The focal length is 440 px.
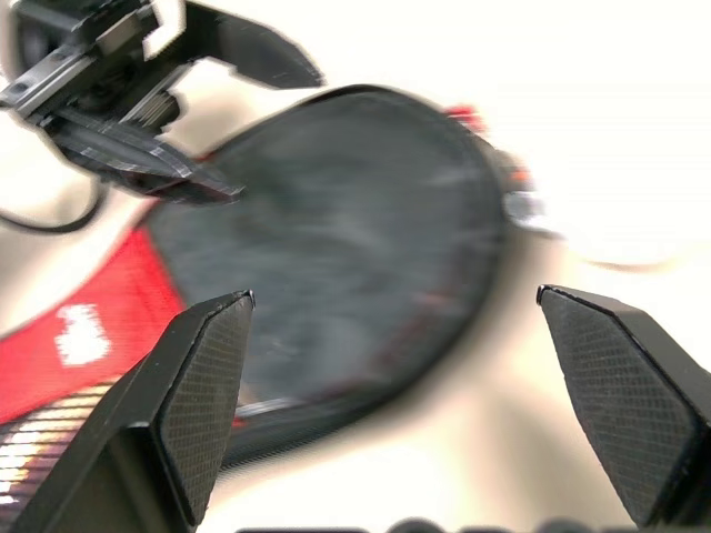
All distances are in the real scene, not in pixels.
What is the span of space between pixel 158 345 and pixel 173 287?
0.473 ft

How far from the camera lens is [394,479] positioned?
0.150 meters

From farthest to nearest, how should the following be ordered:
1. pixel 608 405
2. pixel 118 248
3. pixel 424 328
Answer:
pixel 118 248, pixel 424 328, pixel 608 405

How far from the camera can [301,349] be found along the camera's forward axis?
0.573 ft

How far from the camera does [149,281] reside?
0.695ft

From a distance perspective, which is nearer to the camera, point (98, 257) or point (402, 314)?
point (402, 314)

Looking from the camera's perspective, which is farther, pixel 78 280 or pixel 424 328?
pixel 78 280

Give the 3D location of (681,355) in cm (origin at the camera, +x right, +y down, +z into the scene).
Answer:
(5.1, 1.4, 6.7)

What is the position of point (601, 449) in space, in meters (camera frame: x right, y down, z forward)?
(0.045, 0.033, 0.079)

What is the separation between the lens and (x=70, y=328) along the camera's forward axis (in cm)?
21.0

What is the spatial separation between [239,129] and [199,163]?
0.117 m

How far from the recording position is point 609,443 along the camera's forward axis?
0.076m

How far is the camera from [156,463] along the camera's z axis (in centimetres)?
6.0

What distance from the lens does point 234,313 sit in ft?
0.304

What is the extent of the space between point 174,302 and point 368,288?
0.091m

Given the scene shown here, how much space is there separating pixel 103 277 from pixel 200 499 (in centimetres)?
18.2

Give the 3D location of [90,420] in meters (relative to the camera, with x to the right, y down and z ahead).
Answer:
(-0.036, 0.021, 0.060)

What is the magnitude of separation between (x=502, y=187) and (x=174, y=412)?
0.538 feet

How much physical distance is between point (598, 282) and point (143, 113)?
213mm

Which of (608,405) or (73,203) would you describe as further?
(73,203)

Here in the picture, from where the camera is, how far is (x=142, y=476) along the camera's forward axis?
60 mm

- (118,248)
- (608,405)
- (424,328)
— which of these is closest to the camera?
(608,405)

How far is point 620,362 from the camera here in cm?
7.3
